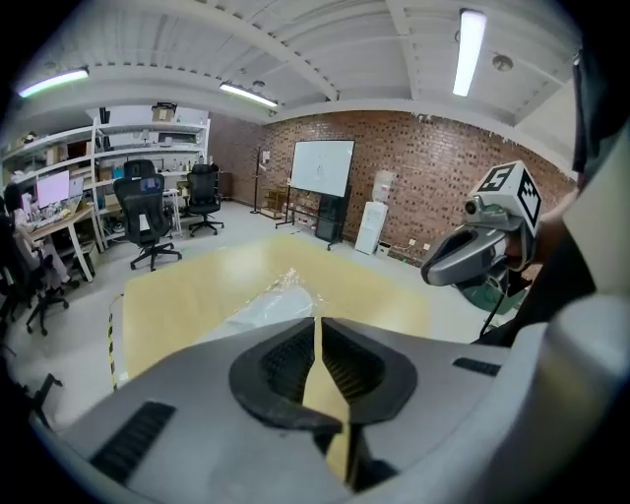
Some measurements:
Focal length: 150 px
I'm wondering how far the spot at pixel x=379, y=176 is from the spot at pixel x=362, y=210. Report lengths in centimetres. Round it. 68 centimetres
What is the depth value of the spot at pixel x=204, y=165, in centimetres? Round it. 205 centimetres
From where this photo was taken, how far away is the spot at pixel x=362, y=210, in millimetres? 2575 millimetres
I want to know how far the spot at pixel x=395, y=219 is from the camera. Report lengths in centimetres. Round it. 230 centimetres
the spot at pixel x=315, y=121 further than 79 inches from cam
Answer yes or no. yes
